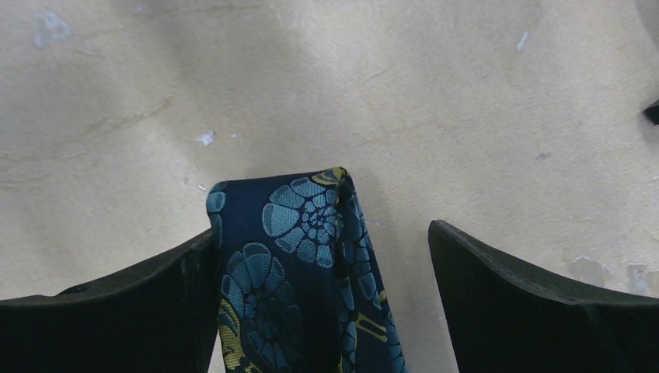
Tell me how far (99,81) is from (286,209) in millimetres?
115

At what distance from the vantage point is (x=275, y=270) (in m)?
0.11

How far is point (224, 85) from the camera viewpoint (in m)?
0.15

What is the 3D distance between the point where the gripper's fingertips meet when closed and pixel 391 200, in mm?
30

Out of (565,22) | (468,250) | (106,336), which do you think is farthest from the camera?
(565,22)

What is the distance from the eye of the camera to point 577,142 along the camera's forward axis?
15.5 centimetres

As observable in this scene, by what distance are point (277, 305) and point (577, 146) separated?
0.494 feet

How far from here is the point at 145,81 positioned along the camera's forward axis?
15.3cm

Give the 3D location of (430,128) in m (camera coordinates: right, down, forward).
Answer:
(0.043, -0.029, 0.154)

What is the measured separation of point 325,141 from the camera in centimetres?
15.5

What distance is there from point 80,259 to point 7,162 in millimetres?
56

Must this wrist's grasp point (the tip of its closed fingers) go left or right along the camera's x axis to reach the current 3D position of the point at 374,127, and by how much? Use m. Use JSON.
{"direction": "right", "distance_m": 0.019}

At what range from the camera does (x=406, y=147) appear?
155 millimetres

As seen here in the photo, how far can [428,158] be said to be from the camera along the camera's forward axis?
15.5 cm

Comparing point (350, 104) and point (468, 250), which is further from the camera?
point (350, 104)

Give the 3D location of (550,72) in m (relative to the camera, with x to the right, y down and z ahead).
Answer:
(0.098, -0.055, 0.152)

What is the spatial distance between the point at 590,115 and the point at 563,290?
0.12 meters

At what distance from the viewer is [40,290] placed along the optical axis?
16.0cm

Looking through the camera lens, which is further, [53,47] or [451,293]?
[53,47]

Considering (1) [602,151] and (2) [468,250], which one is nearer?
(2) [468,250]

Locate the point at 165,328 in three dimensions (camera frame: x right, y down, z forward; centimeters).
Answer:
(-4.4, 3.5, 8.7)

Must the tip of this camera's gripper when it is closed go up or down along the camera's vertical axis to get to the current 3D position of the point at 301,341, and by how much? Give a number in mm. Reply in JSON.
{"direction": "down", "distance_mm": 31}

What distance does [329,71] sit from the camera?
5.99 inches

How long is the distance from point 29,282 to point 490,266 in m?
0.20

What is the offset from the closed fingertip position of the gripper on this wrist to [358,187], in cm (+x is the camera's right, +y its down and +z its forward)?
(1.2, -1.7, 0.7)

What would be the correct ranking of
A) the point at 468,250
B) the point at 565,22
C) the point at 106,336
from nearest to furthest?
1. the point at 106,336
2. the point at 468,250
3. the point at 565,22

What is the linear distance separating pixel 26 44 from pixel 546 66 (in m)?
0.24
